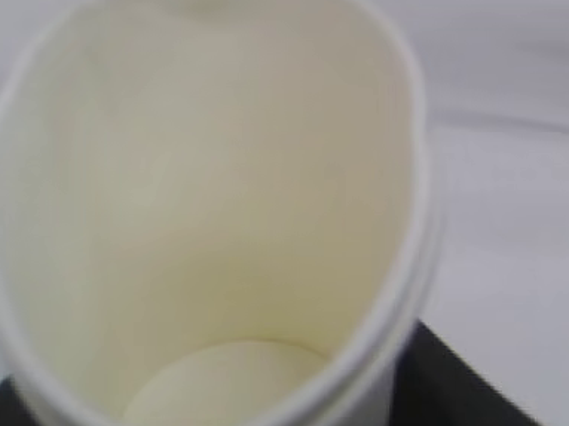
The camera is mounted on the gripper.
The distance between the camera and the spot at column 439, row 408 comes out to 90 mm.
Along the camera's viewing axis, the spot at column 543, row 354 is 226 mm out.
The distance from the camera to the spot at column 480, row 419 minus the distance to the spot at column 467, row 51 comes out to -257 mm.
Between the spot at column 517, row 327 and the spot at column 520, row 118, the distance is 112 mm.
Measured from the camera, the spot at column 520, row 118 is 311 mm away.
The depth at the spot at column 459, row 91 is 321 mm.
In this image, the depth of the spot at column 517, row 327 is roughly 232 mm.
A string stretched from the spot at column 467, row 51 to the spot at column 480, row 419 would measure 282 mm.
